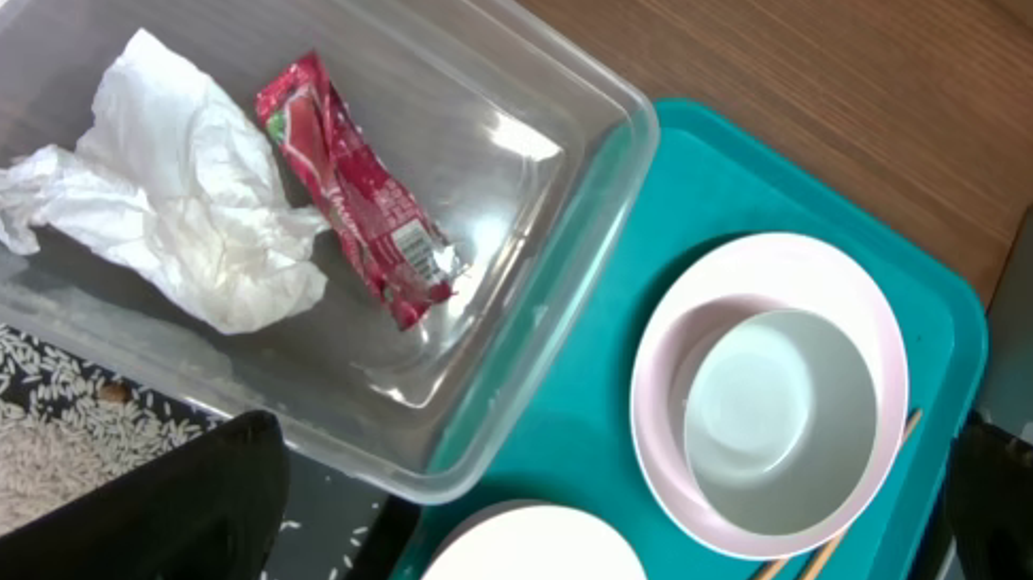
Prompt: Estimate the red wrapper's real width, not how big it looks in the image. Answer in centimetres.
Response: about 3.4 cm

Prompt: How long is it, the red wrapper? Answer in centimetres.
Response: about 12.7 cm

